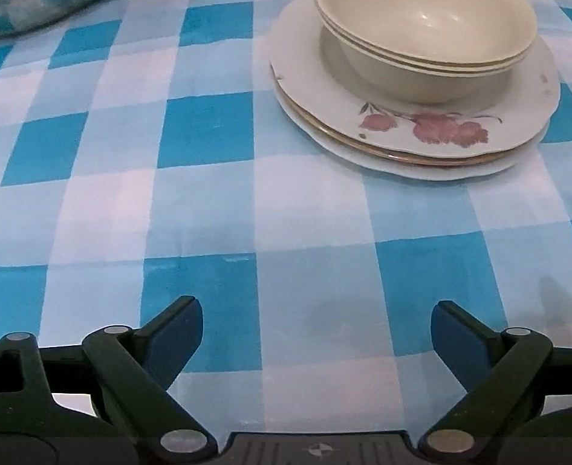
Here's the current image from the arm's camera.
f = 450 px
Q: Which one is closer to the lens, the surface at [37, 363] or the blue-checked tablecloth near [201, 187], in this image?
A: Looks like the surface at [37, 363].
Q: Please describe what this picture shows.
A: Cream-coloured bowls rest on a stack of flower-patterned plates on a blue and white checked surface, with a dark gripper visible along the bottom edge.
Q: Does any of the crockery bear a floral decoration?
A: Yes, it does.
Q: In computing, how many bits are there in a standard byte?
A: Eight bits.
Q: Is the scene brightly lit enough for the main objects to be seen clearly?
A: Yes, it is well lit.
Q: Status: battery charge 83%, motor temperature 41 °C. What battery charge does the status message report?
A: 83%
